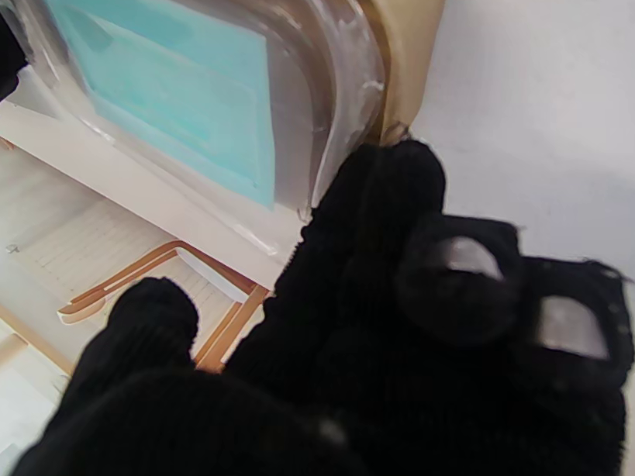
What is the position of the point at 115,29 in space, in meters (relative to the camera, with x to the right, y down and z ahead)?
(-0.076, -0.078, 0.159)

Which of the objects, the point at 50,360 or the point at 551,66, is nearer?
the point at 551,66

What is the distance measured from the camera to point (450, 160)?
0.191 m

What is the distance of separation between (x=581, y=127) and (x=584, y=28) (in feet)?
0.118

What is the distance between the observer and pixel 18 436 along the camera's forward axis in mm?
421

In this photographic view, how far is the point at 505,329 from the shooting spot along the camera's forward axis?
0.271 feet

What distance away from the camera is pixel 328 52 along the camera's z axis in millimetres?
110

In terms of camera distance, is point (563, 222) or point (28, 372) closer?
point (563, 222)

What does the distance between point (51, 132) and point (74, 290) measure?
19.9 cm

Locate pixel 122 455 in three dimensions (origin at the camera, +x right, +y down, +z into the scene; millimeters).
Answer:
(-29, 33, 65)

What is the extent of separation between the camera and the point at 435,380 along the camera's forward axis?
0.083 m

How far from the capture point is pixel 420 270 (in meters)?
0.089

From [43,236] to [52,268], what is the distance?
58mm

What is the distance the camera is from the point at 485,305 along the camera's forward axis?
83 mm

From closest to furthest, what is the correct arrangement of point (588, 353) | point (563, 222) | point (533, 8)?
point (588, 353), point (533, 8), point (563, 222)

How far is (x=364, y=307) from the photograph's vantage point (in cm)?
9.8

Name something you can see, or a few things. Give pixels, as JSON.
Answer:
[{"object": "clear lid", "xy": [170, 85]}]

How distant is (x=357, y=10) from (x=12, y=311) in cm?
56.2
